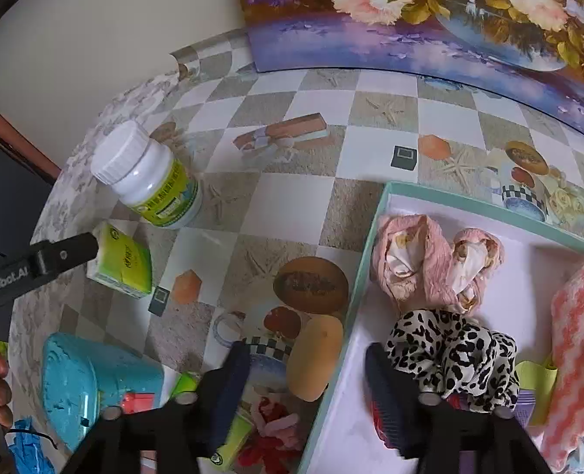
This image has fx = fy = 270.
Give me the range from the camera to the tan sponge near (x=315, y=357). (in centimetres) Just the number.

12.3

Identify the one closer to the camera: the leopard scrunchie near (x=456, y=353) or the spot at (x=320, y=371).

leopard scrunchie near (x=456, y=353)

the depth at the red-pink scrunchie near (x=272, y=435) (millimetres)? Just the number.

124

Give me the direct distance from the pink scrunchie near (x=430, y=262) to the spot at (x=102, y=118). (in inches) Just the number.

26.8

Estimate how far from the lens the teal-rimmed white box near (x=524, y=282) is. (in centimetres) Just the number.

13.5

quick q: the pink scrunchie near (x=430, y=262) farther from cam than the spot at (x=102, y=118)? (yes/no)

No

